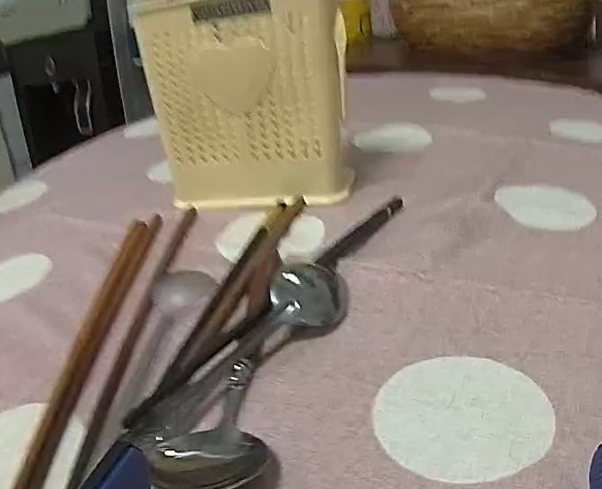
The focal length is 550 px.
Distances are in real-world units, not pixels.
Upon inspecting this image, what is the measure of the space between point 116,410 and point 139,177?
0.306 meters

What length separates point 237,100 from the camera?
1.182 ft

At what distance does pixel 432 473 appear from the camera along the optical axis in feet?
0.554

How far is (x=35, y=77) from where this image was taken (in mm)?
975

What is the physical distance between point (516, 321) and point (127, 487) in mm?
191

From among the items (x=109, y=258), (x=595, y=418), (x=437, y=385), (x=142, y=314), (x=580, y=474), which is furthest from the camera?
(x=109, y=258)

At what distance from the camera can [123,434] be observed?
20.5 cm

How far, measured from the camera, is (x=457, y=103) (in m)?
0.589

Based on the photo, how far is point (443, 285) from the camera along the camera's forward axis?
0.268m

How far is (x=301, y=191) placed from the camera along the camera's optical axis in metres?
0.385

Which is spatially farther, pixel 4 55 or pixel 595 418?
pixel 4 55

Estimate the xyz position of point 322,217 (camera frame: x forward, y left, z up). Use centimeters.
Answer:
(35.6, -1.4, 1.7)

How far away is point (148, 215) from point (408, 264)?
0.680 feet

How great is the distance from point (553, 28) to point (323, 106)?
24.20 inches

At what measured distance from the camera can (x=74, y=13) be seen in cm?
83.5

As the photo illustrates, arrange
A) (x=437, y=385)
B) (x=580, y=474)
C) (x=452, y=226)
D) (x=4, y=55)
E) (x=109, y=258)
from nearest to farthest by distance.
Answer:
(x=580, y=474) → (x=437, y=385) → (x=452, y=226) → (x=109, y=258) → (x=4, y=55)

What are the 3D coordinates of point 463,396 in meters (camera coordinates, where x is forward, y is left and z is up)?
(0.198, -0.062, -0.058)

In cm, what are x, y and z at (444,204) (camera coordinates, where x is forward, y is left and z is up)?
(35.2, -9.4, 2.7)

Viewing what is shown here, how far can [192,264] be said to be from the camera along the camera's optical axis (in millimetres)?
326

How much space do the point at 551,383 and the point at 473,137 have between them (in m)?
0.322

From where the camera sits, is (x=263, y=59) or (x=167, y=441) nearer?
(x=167, y=441)

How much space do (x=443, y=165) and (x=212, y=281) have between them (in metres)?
0.215

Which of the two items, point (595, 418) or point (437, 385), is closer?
point (595, 418)
